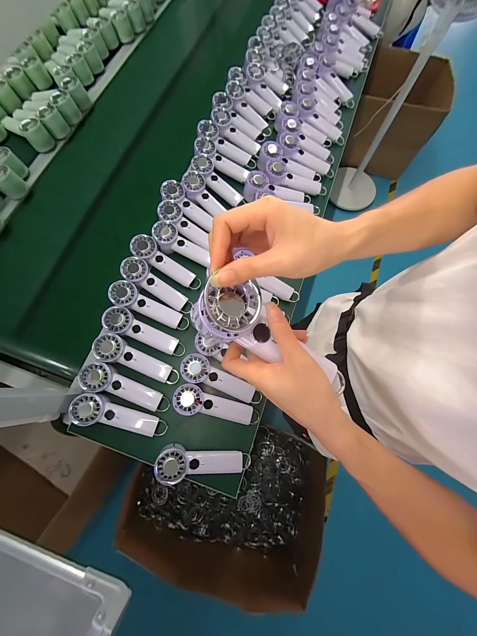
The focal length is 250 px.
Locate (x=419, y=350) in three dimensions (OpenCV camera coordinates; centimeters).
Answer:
(18.5, 3.3, 25.8)

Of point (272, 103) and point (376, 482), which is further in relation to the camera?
point (272, 103)

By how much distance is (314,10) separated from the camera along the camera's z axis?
1.02 m

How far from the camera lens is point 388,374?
27.9cm

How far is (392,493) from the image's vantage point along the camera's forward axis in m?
0.24

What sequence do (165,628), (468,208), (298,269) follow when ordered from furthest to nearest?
1. (165,628)
2. (468,208)
3. (298,269)

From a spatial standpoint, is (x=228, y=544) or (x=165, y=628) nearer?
(x=228, y=544)

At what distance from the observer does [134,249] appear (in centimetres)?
60.9

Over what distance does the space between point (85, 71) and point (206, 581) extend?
1.64 metres

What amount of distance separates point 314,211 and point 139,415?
71.1 cm

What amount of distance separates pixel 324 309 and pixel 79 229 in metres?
0.72

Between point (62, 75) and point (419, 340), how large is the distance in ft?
3.97

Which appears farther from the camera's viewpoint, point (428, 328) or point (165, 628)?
point (165, 628)

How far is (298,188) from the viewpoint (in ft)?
2.43

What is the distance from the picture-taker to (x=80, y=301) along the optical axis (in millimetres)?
715

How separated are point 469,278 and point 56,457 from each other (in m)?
1.72

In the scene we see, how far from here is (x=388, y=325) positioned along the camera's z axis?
310mm

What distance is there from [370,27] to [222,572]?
6.729 feet

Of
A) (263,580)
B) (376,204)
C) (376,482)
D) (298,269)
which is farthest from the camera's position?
(376,204)

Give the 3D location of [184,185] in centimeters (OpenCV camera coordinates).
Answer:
(-14.6, -35.6, 67.7)

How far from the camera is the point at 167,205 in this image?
2.138 ft

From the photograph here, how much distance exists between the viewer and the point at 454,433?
0.689ft

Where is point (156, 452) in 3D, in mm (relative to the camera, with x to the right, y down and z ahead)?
(-179, 292, 545)
